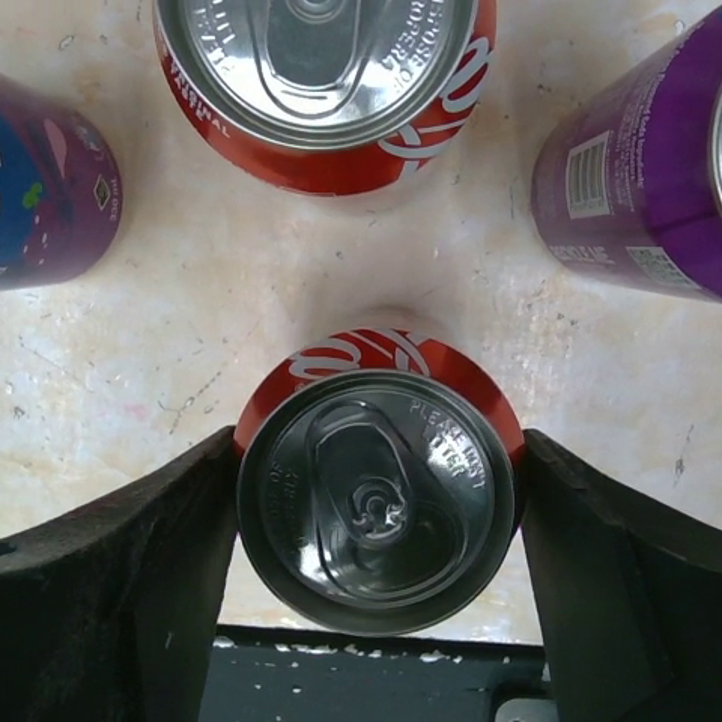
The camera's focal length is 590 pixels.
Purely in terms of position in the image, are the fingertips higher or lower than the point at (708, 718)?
higher
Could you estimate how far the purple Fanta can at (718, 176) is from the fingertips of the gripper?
3.7 in
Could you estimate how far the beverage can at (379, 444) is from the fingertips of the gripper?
1.3 in
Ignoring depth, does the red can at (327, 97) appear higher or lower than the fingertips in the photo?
higher
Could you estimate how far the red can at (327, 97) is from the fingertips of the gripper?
3.3 in
